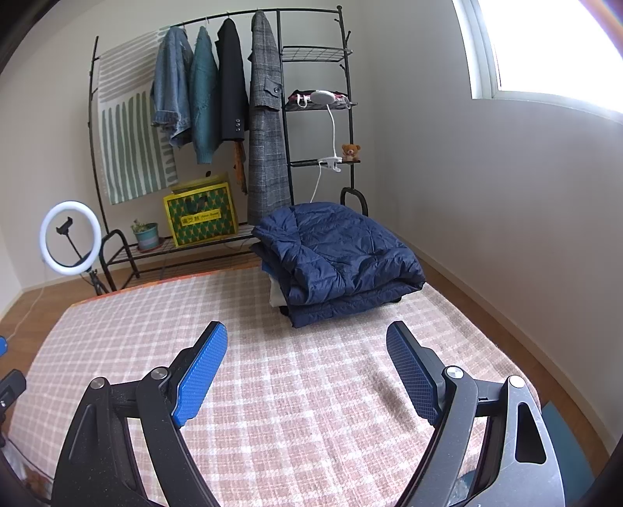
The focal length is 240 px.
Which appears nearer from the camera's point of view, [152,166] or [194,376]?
[194,376]

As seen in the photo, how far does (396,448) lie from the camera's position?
0.22m

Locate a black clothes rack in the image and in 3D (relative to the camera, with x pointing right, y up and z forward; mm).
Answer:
(281, 71), at (-105, 746, 742)

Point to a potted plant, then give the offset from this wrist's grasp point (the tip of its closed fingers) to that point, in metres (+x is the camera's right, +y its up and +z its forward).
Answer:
(147, 234), offset (-0.824, 0.163, 0.903)

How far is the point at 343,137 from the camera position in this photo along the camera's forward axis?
54.26 inches

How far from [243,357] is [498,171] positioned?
1017 millimetres

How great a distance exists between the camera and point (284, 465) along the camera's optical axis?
0.21 m

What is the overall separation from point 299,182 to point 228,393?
4.299ft

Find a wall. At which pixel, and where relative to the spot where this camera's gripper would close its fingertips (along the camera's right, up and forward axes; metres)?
(506, 195), offset (0.745, 0.274, 0.517)

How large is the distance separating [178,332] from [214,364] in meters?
0.42

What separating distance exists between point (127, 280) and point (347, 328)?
144.3 cm

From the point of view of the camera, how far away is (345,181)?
1.47 m

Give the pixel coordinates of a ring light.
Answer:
(70, 238)

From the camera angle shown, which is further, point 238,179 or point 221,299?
point 238,179

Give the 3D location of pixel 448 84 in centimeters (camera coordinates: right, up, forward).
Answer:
(63.5, 78.8, 72.7)

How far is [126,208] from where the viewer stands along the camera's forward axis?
1.13 metres

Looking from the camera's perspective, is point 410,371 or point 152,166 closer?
point 410,371

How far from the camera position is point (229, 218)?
1.07 m

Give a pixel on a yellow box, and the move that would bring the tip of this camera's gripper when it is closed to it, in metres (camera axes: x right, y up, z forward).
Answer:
(201,217), offset (-0.495, 0.231, 0.896)

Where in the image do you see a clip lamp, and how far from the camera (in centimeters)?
(323, 98), 76.2 centimeters

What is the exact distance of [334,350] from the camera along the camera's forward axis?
0.39 meters

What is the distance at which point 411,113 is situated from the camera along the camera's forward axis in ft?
3.41

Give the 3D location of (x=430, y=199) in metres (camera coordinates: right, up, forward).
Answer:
(0.635, 0.310, 1.101)
